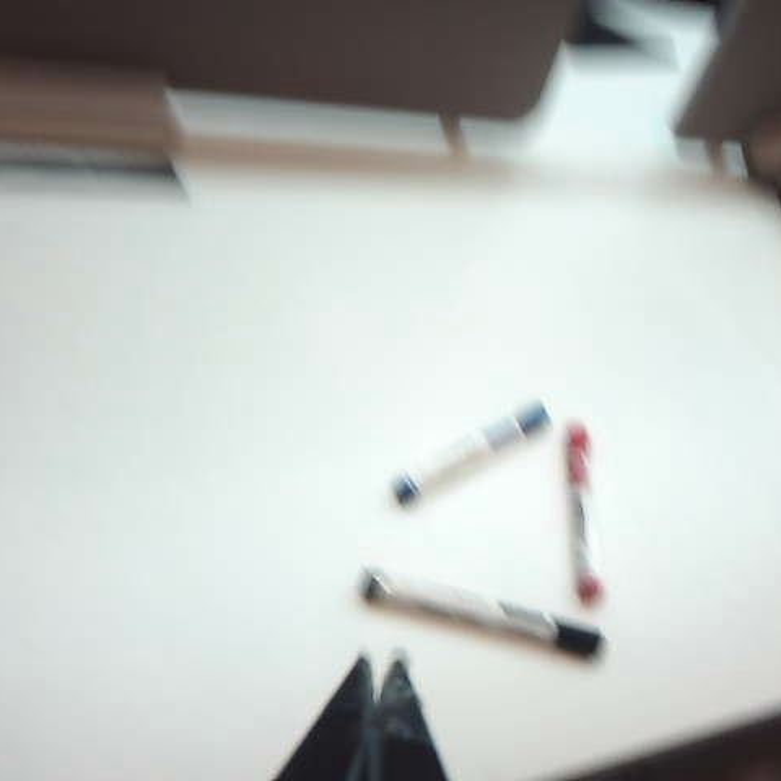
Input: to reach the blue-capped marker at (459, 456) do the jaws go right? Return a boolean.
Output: true
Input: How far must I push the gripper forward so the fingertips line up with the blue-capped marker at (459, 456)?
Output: about 364 millimeters
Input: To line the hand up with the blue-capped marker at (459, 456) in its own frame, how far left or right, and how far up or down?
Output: right: 12 millimeters / down: 209 millimeters
